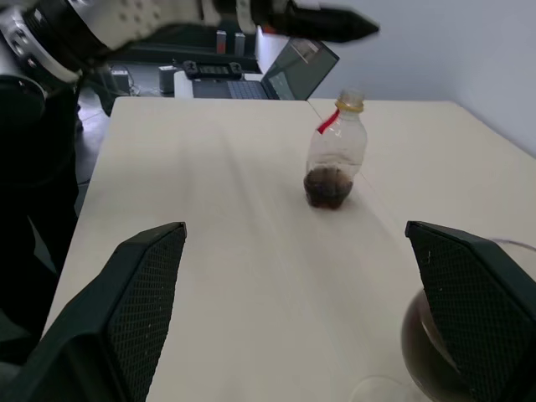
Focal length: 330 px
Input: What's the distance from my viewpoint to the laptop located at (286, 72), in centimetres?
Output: 101.1 centimetres
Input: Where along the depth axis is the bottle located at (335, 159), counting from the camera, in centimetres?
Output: 39.4 centimetres
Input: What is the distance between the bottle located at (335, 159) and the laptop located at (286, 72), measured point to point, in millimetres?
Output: 710 millimetres
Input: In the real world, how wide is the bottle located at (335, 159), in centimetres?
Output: 6.6 centimetres
